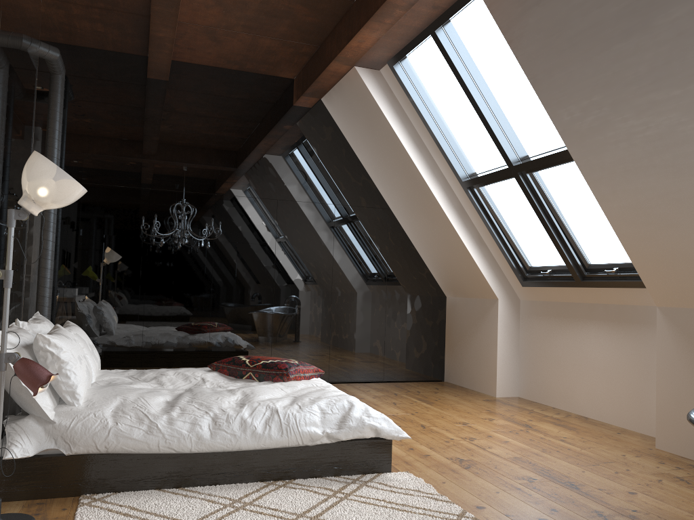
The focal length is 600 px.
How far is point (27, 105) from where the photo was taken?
183 inches

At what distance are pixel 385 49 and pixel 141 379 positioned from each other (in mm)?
3422

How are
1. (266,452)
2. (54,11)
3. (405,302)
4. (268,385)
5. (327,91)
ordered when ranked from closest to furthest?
(266,452) → (268,385) → (54,11) → (327,91) → (405,302)

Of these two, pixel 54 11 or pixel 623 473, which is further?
pixel 54 11

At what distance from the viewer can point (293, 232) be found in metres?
6.61

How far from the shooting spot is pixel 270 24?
5.30m

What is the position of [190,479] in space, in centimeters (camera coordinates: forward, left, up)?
(307, 80, -112)

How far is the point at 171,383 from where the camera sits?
3.97 m

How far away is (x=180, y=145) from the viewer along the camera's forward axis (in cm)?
624

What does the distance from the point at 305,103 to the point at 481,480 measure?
14.9ft

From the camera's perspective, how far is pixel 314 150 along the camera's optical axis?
22.1ft

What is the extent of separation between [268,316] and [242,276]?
1.68 ft

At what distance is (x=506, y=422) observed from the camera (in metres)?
4.92

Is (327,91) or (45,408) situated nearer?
(45,408)

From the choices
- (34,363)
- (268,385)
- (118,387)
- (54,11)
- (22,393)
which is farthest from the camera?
(54,11)

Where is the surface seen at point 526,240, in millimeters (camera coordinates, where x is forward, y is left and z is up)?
(5663, -1695, 188)

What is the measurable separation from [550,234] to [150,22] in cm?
383

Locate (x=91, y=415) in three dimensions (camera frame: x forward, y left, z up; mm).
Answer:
(2981, 1269, -771)

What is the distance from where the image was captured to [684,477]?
357 centimetres

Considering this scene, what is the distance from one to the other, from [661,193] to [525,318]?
8.85 ft

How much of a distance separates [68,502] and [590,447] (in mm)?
3309

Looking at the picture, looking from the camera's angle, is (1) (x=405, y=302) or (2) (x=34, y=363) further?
(1) (x=405, y=302)

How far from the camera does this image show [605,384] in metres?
5.08
